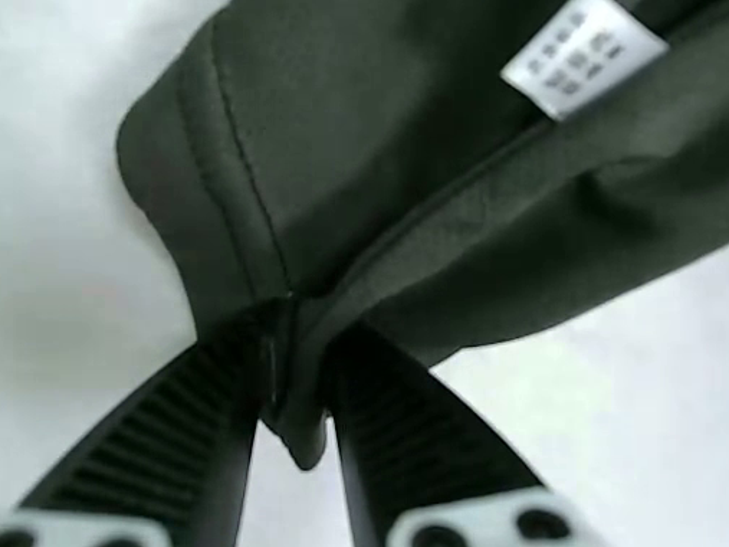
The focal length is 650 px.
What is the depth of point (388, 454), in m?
0.089
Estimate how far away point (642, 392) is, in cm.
13.3
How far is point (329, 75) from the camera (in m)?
0.102
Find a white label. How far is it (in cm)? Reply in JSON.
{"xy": [581, 46], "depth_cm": 10.1}
